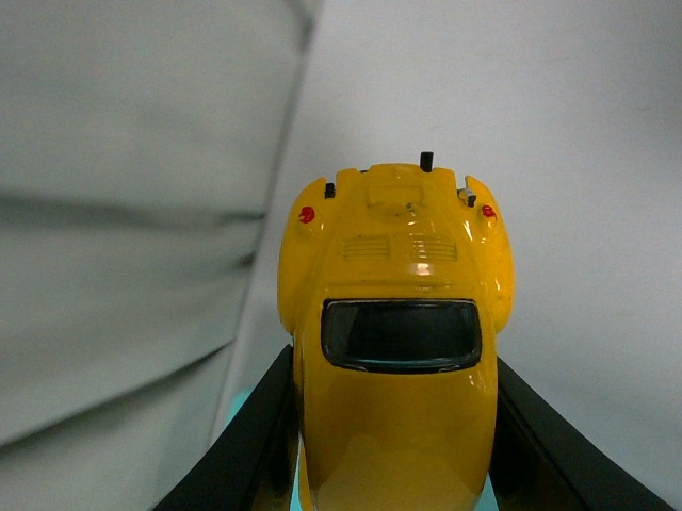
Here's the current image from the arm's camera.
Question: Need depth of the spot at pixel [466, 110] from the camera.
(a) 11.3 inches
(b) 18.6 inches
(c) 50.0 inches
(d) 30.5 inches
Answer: (a)

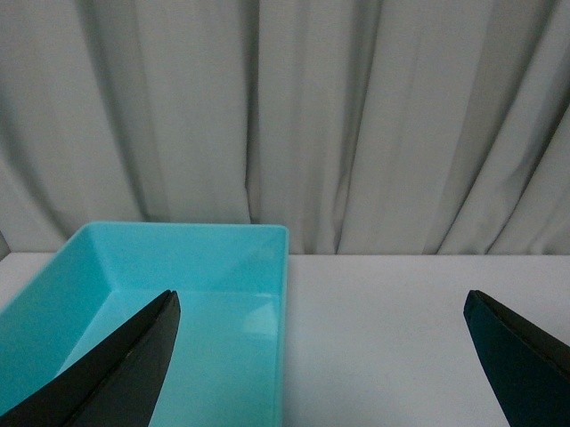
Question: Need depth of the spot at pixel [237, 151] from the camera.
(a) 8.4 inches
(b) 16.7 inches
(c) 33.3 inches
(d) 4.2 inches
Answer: (b)

